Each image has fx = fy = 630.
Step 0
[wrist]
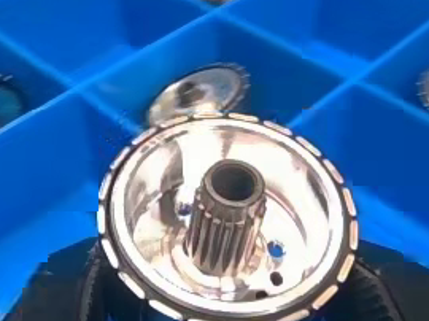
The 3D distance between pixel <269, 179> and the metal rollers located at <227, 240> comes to sixteen millimetres.
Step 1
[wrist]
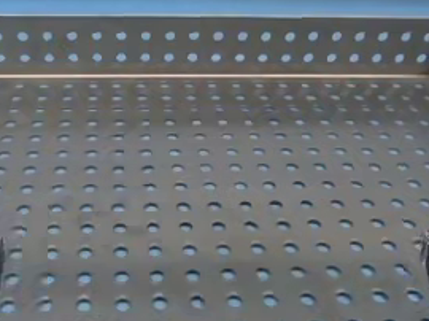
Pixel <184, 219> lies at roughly two hundred ninety-eight millimetres from the camera.
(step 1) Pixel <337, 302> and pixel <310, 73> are one hundred ninety-seven millimetres apart.
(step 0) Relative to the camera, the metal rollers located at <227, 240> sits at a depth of eighty-four millimetres.
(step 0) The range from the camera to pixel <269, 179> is ninety-six millimetres.
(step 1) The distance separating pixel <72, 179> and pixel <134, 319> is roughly ninety-seven millimetres.
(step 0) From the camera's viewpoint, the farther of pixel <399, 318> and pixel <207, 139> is pixel <207, 139>.
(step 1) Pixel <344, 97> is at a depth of four hundred five millimetres.
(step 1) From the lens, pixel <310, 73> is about four hundred twenty-five millimetres away.
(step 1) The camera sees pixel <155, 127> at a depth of three hundred sixty millimetres.
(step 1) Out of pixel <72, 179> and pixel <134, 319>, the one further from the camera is pixel <72, 179>.
